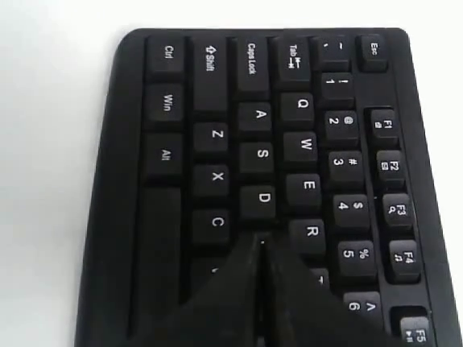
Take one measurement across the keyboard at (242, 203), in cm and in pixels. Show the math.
True span ≈ 14.4 cm
Edge pixels: (91, 203), (436, 203)
Span in the image = 436 - 91 = 345 px
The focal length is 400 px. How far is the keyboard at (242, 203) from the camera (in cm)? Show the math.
Depth = focal length · true span / span in the image = 400 · 14.4 / 345 = 16.7 cm
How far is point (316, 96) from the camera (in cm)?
17.8
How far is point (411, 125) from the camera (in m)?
0.177
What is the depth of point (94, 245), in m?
0.158
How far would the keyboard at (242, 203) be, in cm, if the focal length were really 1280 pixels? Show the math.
Depth = focal length · true span / span in the image = 1280 · 14.4 / 345 = 53.4 cm
